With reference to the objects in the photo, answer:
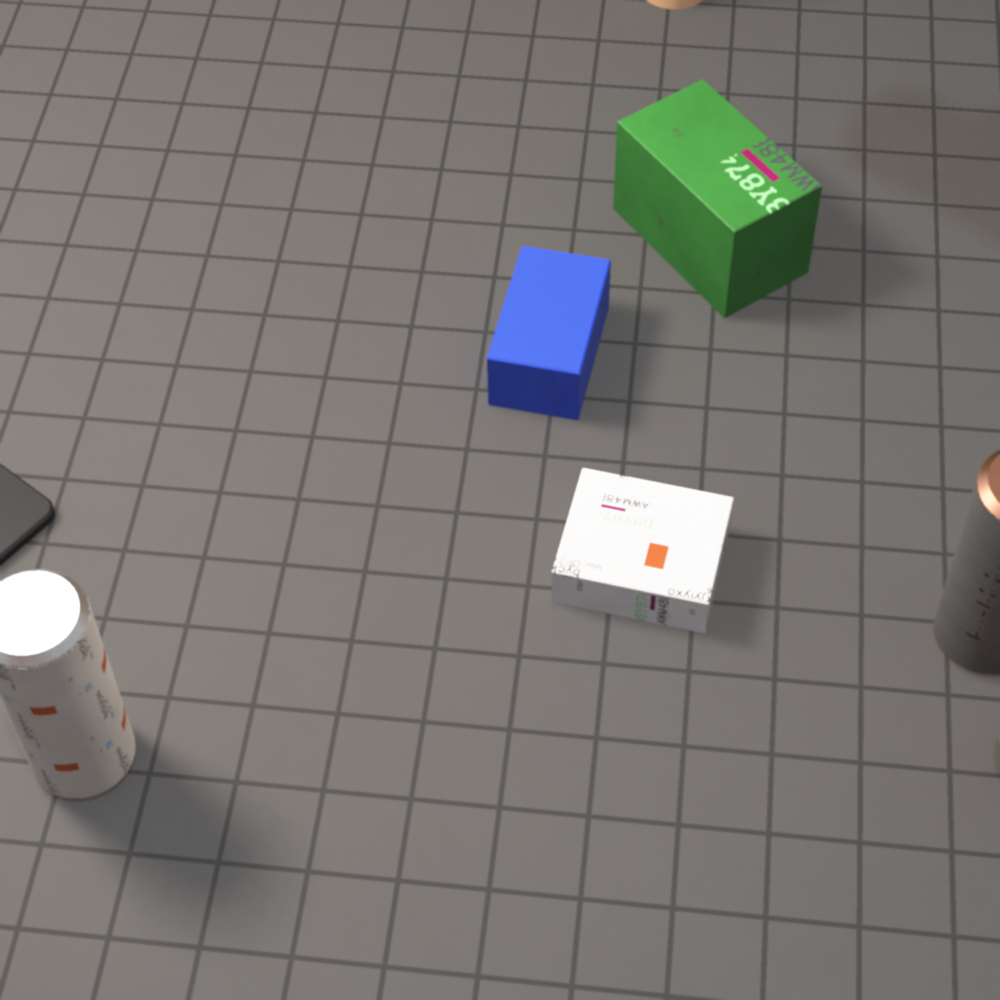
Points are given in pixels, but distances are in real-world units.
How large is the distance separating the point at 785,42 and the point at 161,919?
723mm

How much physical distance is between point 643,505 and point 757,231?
0.19m

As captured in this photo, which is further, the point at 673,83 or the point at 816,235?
the point at 673,83

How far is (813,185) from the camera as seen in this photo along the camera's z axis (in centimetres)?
111.7

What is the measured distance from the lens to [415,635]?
3.369 ft

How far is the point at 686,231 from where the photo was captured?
1.14 meters

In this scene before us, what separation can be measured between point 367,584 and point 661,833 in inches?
8.38

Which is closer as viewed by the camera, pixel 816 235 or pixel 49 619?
pixel 49 619

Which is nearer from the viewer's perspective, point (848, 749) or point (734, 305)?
point (848, 749)

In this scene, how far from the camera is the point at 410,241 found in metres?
1.20

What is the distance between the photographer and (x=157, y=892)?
941 mm

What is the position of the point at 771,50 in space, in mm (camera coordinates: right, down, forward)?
(182, -301, 1298)

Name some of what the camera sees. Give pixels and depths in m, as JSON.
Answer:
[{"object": "block", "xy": [549, 333], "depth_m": 1.094}]

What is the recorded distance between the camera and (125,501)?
1.08m

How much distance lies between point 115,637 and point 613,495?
0.28m

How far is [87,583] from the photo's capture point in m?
1.05

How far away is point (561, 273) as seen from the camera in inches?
44.16

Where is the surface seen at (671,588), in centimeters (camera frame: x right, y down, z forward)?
(8.9, 4.6, 100.6)
